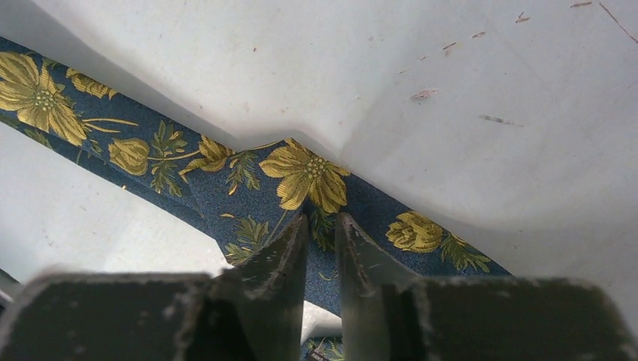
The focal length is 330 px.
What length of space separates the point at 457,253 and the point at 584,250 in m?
0.058

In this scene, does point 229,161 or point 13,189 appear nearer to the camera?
point 229,161

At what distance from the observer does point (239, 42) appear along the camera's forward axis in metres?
0.139

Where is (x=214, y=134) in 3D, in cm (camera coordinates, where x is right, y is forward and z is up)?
(-5.1, 15.4, 2.2)

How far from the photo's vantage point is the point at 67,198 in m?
0.181

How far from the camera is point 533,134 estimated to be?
0.432ft

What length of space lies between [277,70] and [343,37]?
31 mm

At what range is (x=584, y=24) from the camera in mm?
117

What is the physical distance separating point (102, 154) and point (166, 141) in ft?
0.113

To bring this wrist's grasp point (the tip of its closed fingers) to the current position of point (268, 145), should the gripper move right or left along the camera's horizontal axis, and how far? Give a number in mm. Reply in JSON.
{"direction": "left", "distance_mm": 23}

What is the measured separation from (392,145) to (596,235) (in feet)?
0.321

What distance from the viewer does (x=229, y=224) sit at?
15.1 centimetres

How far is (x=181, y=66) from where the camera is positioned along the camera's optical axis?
0.480ft

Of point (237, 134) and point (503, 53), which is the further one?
point (237, 134)

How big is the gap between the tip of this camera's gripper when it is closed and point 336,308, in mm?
46

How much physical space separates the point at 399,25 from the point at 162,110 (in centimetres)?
11.4

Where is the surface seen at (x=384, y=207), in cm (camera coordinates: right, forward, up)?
(2.8, 14.4, -1.2)

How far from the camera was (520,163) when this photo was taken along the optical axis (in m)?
0.136

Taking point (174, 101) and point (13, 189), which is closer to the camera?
point (174, 101)

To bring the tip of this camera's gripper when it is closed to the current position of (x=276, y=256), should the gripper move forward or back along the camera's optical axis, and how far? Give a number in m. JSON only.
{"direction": "back", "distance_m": 0.055}

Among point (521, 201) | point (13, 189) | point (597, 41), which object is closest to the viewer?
point (597, 41)

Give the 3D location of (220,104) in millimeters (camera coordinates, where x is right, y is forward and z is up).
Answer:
(-47, 149, 35)

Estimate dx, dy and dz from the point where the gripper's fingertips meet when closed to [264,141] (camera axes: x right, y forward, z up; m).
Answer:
(-0.026, 0.002, 0.036)

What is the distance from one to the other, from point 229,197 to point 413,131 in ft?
0.283

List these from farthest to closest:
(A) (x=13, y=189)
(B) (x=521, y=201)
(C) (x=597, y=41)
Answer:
(A) (x=13, y=189) → (B) (x=521, y=201) → (C) (x=597, y=41)

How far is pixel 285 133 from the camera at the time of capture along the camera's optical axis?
0.487 ft

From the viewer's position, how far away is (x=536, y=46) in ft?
0.400
